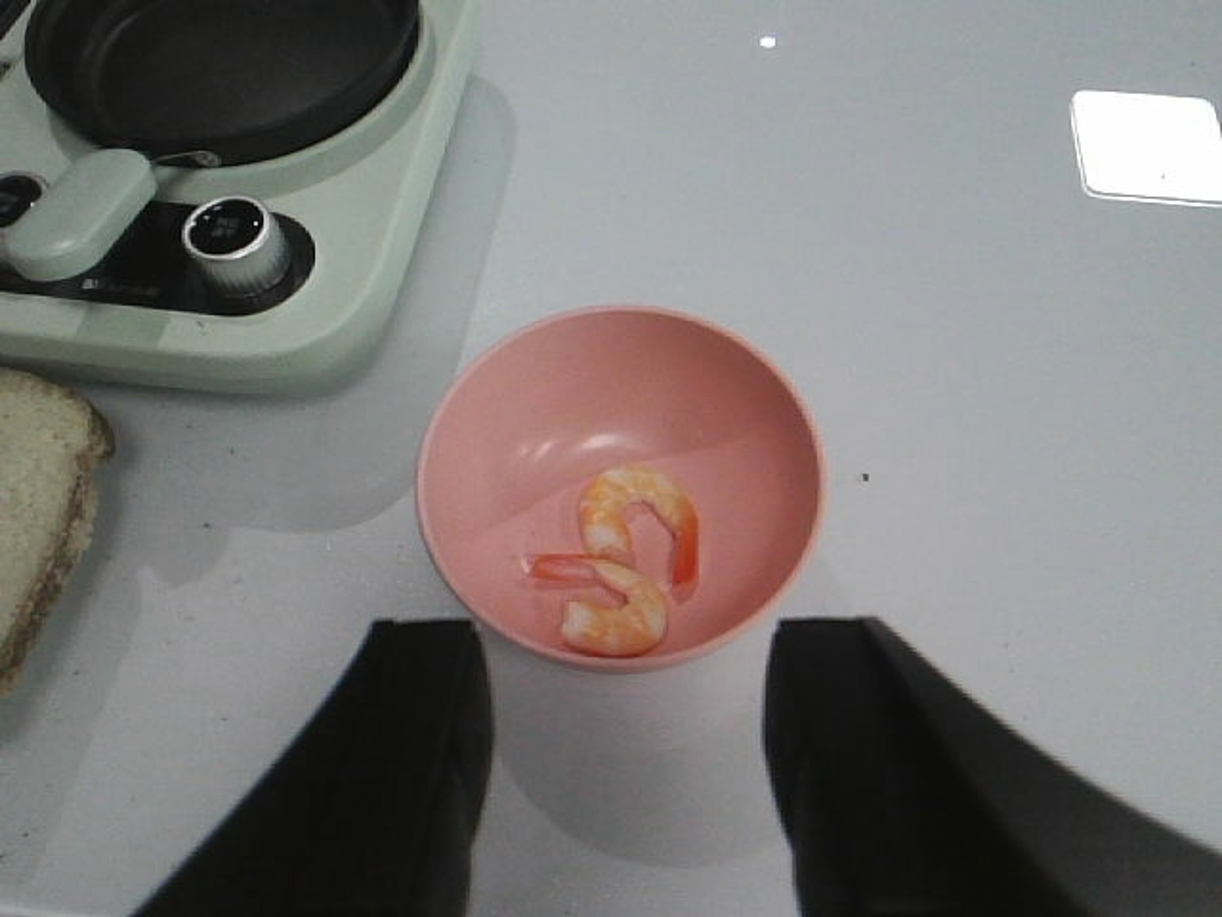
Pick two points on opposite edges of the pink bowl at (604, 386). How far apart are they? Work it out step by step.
Real span ≈ 13.0 cm
Opposite edges: (445, 399), (795, 574)
Apparent span = √((795 − 445)² + (574 − 399)²) = 391 px
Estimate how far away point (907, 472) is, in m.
0.372
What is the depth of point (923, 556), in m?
0.354
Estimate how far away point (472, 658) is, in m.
0.108
